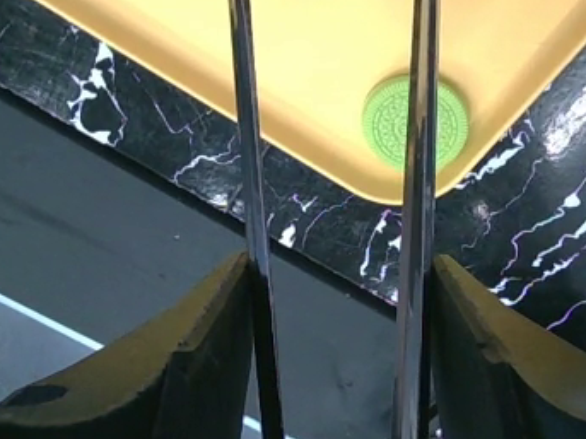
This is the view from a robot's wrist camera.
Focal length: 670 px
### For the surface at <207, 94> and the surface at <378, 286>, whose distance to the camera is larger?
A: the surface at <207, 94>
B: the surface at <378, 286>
B

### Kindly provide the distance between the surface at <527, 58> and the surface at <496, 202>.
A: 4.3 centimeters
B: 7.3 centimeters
B

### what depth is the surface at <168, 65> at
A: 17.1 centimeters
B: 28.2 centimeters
B

